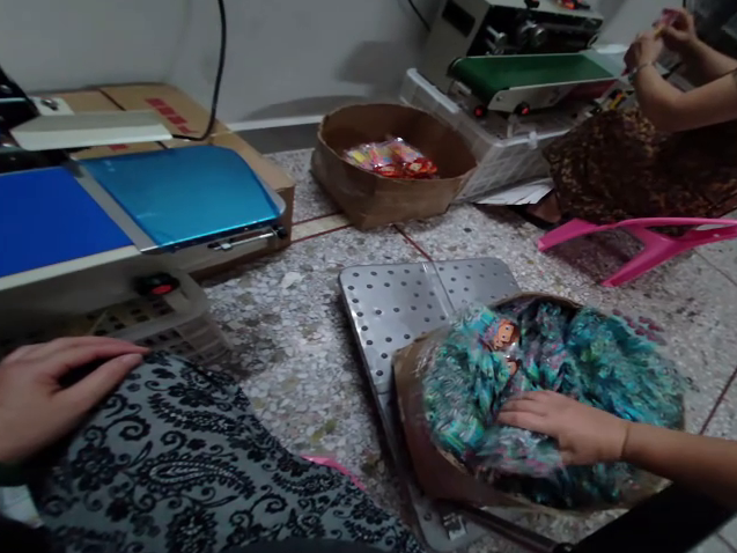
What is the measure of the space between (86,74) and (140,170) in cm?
47.9

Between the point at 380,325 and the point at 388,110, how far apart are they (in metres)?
0.74

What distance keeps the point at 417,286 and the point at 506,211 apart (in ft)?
2.05

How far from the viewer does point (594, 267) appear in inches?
45.39

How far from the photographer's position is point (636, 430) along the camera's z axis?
0.949 feet

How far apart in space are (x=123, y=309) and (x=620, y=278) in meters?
1.27

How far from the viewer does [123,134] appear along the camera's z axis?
0.45 metres

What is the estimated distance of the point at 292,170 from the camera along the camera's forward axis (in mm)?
1118

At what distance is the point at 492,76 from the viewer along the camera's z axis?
92.3 centimetres

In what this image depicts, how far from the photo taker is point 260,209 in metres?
0.44

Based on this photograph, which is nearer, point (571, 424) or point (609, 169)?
point (571, 424)

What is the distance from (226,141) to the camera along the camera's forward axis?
31.08 inches

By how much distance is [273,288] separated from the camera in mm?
894

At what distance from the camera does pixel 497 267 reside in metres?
0.88

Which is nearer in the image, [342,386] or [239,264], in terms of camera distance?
[342,386]

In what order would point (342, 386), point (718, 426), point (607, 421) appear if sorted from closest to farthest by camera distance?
point (607, 421), point (342, 386), point (718, 426)

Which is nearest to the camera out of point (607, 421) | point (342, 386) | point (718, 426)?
point (607, 421)

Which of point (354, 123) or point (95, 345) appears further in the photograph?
point (354, 123)

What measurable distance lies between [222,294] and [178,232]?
1.586 ft

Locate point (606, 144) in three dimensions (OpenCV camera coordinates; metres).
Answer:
(0.635, -0.472, 0.903)

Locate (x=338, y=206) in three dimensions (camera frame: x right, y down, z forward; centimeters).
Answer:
(-7.3, -25.3, 106.0)

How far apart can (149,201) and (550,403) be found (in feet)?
1.62

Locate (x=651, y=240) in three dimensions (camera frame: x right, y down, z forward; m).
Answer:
(0.818, -0.142, 0.933)
